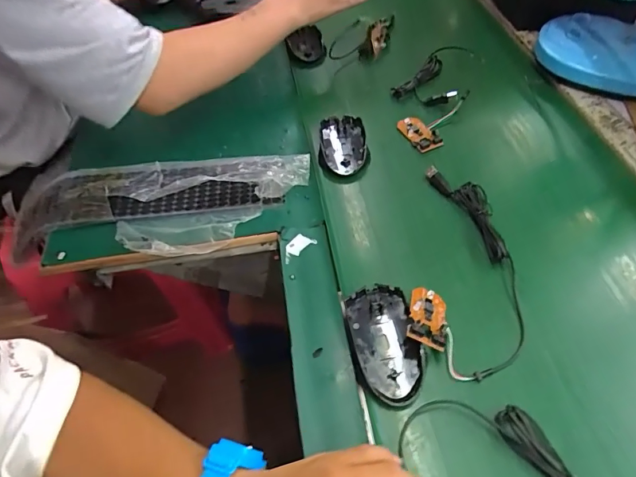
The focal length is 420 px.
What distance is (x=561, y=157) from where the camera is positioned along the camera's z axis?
592 mm

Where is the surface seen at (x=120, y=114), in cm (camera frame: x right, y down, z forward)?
(-23.2, -14.7, 52.8)

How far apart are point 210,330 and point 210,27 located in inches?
34.37

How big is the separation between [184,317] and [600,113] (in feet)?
3.498

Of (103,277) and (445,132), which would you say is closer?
(103,277)

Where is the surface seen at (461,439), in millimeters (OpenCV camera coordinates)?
(117, 163, 333)

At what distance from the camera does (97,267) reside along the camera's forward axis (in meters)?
0.478

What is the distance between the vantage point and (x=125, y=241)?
0.456 m

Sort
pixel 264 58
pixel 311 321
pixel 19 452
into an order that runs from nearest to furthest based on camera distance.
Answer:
pixel 19 452 → pixel 311 321 → pixel 264 58

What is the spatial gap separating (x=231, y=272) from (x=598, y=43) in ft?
2.130

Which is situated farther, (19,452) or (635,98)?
(635,98)

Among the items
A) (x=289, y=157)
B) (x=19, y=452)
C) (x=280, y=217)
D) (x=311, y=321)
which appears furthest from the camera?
(x=289, y=157)

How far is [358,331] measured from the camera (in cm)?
39.9

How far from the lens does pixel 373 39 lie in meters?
0.699

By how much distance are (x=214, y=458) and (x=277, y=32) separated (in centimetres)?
54.5

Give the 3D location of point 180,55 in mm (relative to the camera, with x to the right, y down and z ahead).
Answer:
(-170, -229, 552)

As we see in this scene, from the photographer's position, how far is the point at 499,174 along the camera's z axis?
61.2cm

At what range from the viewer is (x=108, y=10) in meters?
0.487

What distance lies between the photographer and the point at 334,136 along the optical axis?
0.586 m

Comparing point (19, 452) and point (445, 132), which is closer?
point (19, 452)

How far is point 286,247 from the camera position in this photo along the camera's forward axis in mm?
458

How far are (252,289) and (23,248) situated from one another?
0.266m

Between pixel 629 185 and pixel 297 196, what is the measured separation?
1.386 feet
